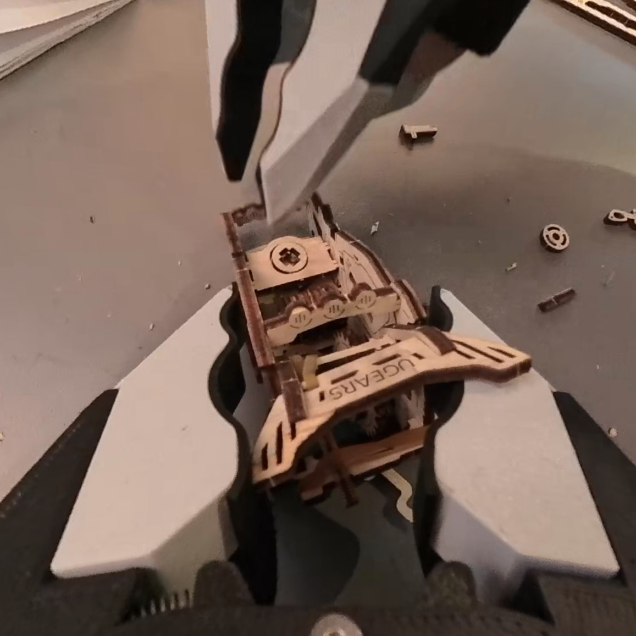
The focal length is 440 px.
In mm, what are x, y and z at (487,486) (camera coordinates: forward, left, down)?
(68, -27, 27)

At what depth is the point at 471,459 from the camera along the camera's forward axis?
0.241 feet

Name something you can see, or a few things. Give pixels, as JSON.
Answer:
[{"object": "wooden model", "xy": [342, 356]}]

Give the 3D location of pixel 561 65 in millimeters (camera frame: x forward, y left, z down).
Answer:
(245, -136, -139)

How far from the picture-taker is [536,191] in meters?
0.209

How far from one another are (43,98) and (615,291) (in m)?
0.254

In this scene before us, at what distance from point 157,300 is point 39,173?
2.62 inches

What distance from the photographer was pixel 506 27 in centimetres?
12.8

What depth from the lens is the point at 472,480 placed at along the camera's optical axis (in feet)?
0.229

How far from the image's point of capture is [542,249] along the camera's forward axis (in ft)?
0.644

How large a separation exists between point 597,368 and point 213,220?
168mm

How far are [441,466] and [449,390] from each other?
2.8 centimetres

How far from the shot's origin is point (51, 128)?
180mm

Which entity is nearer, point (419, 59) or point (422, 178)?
point (419, 59)

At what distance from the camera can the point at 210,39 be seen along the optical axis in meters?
0.140

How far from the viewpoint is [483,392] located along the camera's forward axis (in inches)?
3.49

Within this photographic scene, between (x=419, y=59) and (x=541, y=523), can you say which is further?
(x=419, y=59)

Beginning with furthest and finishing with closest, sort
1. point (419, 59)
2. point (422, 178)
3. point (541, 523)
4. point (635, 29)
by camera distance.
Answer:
point (635, 29), point (422, 178), point (419, 59), point (541, 523)
